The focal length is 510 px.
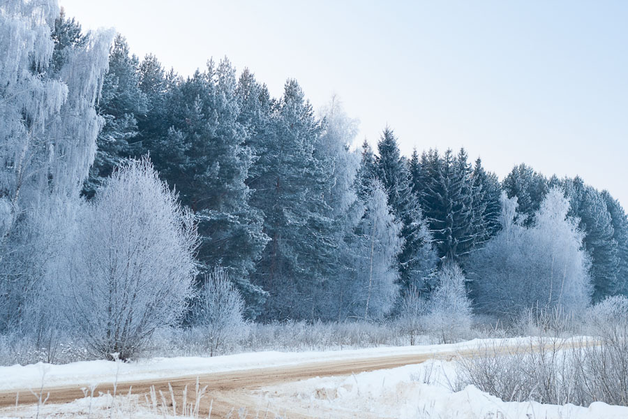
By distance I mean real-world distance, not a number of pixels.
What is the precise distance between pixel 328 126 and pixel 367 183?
6.27 metres

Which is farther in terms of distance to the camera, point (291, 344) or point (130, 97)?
point (130, 97)

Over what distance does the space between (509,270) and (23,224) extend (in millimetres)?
39614

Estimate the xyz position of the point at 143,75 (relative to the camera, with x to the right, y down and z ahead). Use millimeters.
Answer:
(-16543, -13025, 49906)

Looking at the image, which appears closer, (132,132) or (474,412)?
(474,412)

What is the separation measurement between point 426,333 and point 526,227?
2739 cm

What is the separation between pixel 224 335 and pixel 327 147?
2213 centimetres

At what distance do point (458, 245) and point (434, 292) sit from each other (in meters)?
12.6

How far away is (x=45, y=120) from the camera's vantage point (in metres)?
22.0

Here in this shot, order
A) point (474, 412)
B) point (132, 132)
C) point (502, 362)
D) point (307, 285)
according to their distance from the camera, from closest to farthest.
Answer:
point (474, 412), point (502, 362), point (132, 132), point (307, 285)

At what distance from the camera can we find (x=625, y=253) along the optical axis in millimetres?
65688

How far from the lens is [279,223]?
3538cm

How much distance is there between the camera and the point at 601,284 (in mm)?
58062

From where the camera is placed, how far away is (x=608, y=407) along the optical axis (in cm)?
704

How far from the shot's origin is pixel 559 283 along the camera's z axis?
44.5 metres

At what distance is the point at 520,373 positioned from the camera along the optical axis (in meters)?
9.50

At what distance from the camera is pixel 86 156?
73.9 ft

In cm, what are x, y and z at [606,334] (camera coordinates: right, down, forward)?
(545, 232, 959)

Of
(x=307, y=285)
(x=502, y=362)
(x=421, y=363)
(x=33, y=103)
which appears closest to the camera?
(x=502, y=362)

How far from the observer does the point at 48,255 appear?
21.4 m

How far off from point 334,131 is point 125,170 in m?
25.4

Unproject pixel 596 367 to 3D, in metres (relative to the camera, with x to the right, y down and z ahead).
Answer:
(4.95, 2.77, 9.03)
